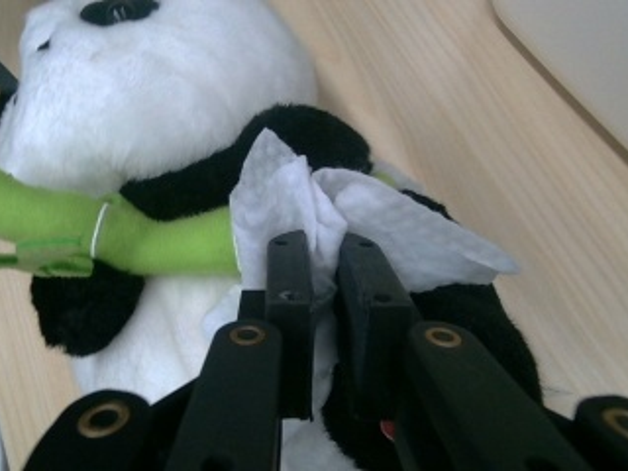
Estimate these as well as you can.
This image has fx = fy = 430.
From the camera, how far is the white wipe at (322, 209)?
Around 4.3 in.
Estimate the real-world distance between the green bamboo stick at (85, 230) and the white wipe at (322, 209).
Around 2.8 in, point to point.
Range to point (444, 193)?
Somewhere near 8.7 in.
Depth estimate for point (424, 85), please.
Its depth is about 9.3 in.
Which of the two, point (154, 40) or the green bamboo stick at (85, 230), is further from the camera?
Point (154, 40) is the more distant one.
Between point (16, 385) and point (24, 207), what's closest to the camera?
Point (24, 207) is closest.
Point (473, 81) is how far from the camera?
It's roughly 9.2 in from the lens.
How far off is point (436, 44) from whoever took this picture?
9.5 in from the camera.
